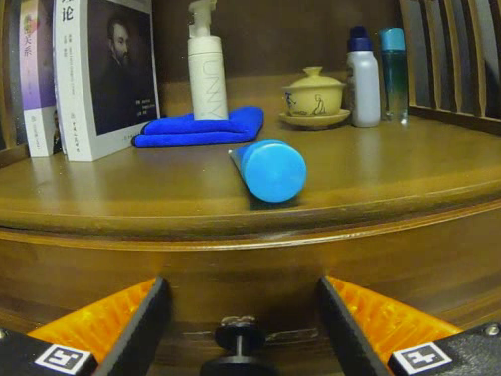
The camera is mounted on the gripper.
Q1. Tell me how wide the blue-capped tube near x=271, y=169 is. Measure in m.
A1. Probably around 0.03 m.

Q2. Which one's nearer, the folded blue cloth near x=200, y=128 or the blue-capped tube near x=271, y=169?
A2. The blue-capped tube, by the look of it.

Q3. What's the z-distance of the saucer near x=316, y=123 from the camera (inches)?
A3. About 15 in.

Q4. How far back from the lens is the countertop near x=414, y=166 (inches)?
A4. Close to 8 in.

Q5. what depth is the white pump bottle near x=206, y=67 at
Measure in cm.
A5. Roughly 38 cm.

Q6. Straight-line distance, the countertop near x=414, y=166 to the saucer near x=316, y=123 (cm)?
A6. The distance is about 18 cm.

